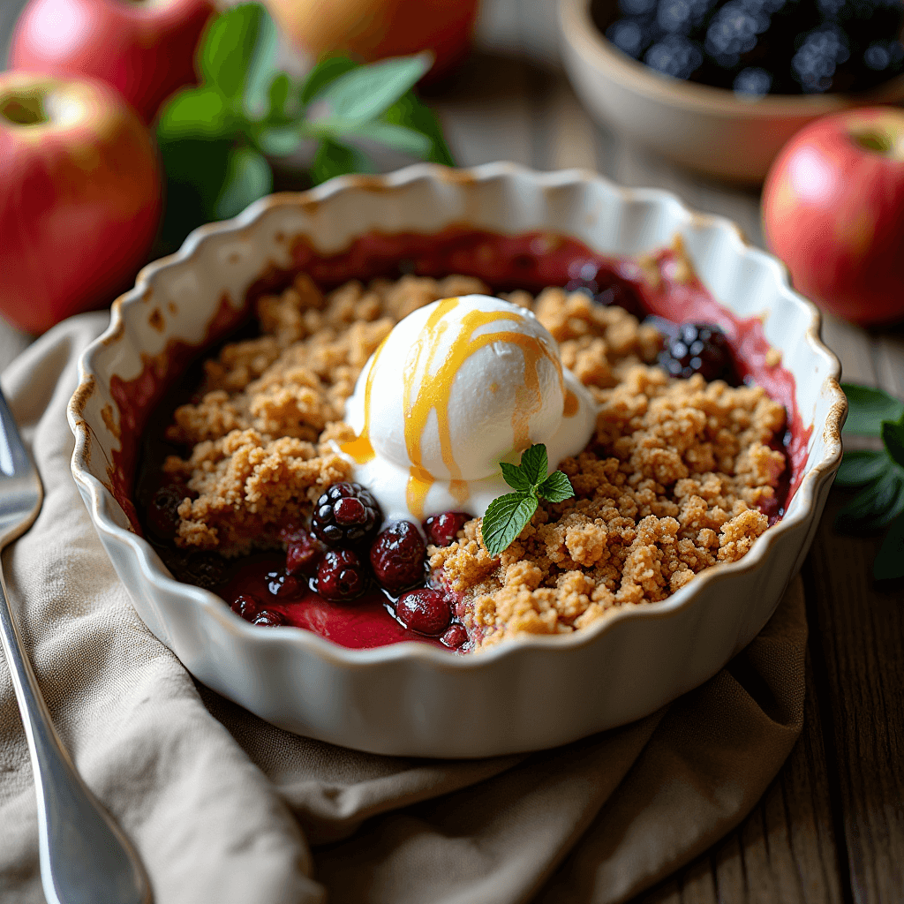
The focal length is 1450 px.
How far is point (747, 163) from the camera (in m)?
0.544
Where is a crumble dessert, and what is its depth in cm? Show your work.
Location: (569, 550)
Edges: (167, 459), (778, 478)
Apparent size = √((778 - 167)² + (478 - 459)²) = 611 px
Physical size ≈ 17.1 cm
Depth = focal length × physical size / apparent size = 1450 × 17.1 / 611 = 40.6 cm
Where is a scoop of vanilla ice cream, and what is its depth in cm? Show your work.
Location: (461, 405)
Edges: (356, 468), (557, 347)
Apparent size = √((557 - 356)² + (468 - 347)²) = 235 px
Physical size ≈ 6.5 cm
Depth = focal length × physical size / apparent size = 1450 × 6.5 / 235 = 40.1 cm
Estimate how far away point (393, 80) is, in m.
0.502
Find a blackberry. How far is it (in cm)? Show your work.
Location: (700, 353)
Edges: (666, 346), (734, 363)
Apparent size = √((734 - 666)² + (363 - 346)²) = 70 px
Physical size ≈ 2.2 cm
Depth = focal length × physical size / apparent size = 1450 × 2.2 / 70 = 45.6 cm
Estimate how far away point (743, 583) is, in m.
0.351
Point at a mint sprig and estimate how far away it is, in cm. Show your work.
Location: (523, 498)
Edges: (486, 549), (548, 459)
Apparent size = √((548 - 486)² + (549 - 459)²) = 109 px
Physical size ≈ 2.9 cm
Depth = focal length × physical size / apparent size = 1450 × 2.9 / 109 = 38.6 cm
